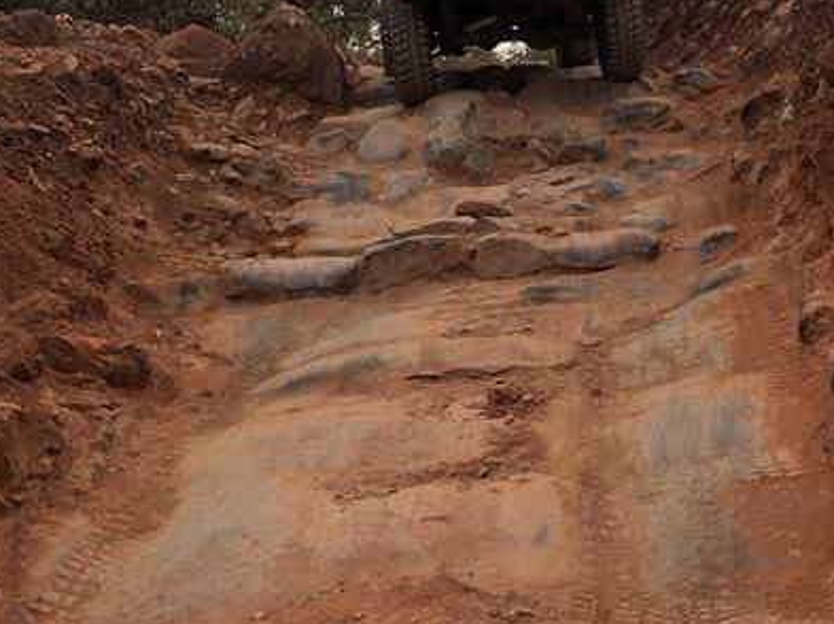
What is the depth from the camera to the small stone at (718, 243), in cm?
589.1
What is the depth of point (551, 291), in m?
5.65
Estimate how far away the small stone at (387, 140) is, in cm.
830.5
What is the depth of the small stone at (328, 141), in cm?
853.9
